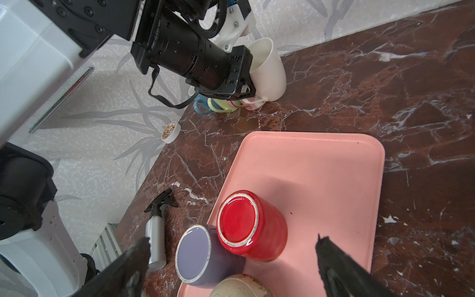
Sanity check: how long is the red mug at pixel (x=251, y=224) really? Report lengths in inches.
4.5 inches
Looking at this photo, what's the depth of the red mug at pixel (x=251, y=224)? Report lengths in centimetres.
22.7 centimetres
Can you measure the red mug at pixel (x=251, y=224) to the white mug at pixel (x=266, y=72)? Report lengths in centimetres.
24.5 centimetres
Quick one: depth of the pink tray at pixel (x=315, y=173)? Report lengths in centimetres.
29.4 centimetres
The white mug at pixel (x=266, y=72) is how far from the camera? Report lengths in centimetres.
30.9 centimetres
